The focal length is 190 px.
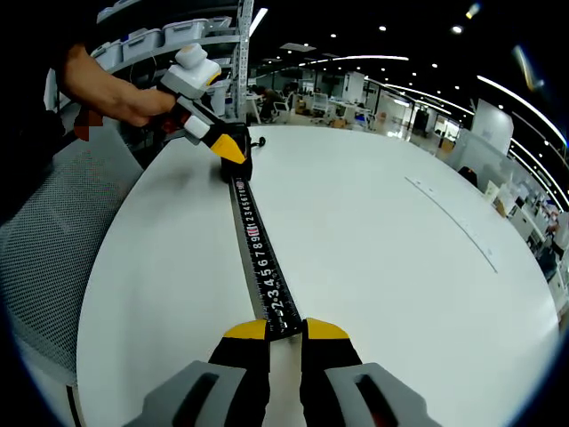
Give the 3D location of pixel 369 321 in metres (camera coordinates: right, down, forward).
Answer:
(0.067, 0.077, 0.129)

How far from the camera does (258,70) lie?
3.896 metres

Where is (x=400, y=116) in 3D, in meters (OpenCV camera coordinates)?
(3.186, -3.091, 3.925)

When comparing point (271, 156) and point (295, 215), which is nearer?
point (295, 215)

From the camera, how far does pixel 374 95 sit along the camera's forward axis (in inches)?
158.01

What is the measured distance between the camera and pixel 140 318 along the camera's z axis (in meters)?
0.106

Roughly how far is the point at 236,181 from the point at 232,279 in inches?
6.00

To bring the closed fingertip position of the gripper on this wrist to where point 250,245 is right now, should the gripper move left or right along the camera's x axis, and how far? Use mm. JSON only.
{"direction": "left", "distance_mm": 37}

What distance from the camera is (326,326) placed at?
0.309 ft

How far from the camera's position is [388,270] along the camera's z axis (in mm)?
170

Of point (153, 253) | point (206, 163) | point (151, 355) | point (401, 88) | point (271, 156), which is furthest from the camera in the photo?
point (401, 88)

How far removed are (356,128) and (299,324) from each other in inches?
181.74

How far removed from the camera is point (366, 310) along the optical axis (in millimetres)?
137

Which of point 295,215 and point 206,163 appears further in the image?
point 206,163

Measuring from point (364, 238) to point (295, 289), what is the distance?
10.5 cm

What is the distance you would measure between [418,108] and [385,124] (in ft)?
4.556

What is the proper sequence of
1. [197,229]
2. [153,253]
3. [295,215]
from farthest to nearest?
[295,215]
[197,229]
[153,253]

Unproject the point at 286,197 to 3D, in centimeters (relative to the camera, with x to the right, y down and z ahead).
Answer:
(-0.1, -3.8, 24.9)

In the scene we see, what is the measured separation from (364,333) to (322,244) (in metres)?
0.099

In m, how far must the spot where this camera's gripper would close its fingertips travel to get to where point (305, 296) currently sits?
0.023

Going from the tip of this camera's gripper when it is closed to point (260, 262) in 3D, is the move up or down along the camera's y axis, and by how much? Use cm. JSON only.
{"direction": "up", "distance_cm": 3.2}

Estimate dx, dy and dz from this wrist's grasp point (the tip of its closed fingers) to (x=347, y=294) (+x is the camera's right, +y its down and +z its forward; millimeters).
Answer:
(47, -4, 23)

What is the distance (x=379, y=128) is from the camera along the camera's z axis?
400.7 centimetres

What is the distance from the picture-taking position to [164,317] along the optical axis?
11.4 cm

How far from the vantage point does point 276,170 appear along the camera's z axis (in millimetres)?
310

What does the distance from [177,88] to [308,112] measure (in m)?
4.713

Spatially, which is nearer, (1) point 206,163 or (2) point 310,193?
(2) point 310,193
